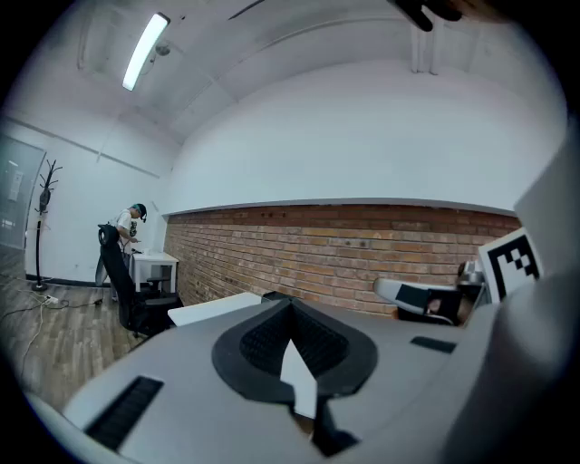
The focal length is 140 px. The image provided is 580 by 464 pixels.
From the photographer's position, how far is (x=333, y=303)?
2.464 feet

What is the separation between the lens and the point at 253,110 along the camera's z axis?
1.278 m

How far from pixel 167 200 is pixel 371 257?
305.8cm

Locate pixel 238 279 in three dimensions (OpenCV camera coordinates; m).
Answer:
(-0.430, 0.403, 1.087)

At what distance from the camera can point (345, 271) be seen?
0.756 meters

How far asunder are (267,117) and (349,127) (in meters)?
0.843

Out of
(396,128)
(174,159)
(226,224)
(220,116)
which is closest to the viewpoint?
(396,128)

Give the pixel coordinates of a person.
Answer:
[126, 227]

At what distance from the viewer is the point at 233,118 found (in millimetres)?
1443

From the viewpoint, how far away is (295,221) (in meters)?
0.954

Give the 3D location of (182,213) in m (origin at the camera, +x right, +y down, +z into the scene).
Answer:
(-1.609, -0.282, 1.749)

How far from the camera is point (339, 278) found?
76.4 cm

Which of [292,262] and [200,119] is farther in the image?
[200,119]

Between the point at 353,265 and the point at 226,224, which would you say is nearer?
the point at 353,265

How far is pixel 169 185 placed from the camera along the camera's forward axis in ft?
6.775

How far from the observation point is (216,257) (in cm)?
126.7

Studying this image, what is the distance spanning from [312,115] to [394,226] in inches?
39.81

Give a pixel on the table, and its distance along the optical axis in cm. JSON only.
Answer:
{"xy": [209, 308], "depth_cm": 63.8}

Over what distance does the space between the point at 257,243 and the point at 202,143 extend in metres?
1.940
